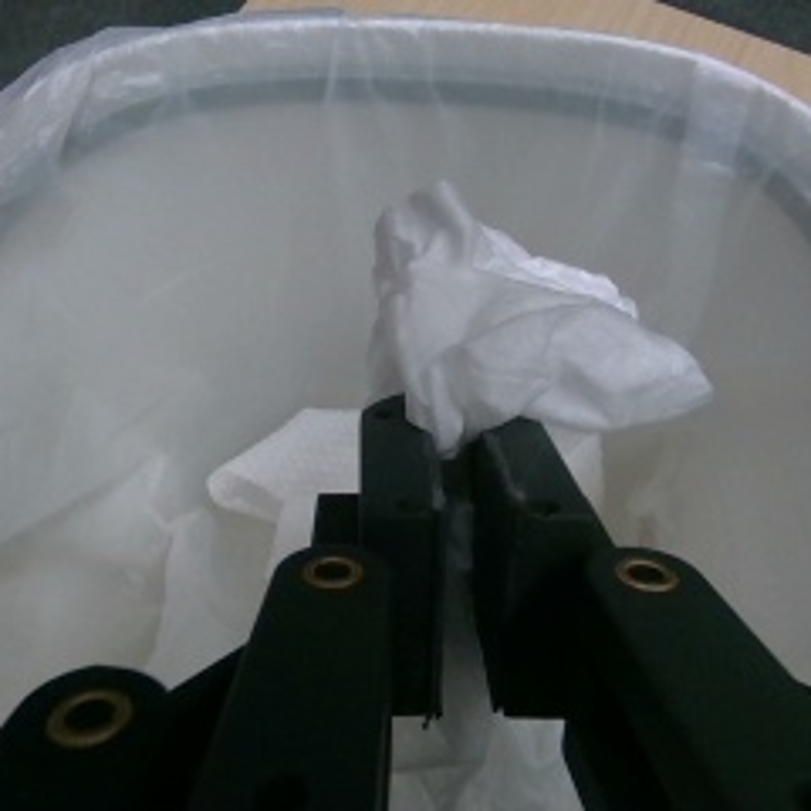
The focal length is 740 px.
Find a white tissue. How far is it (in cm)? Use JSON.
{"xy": [511, 336], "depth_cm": 10.5}
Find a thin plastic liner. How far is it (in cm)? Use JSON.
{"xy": [65, 309], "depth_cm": 18.7}
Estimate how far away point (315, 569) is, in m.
0.073
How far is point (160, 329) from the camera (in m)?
0.216
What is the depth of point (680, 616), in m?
0.064
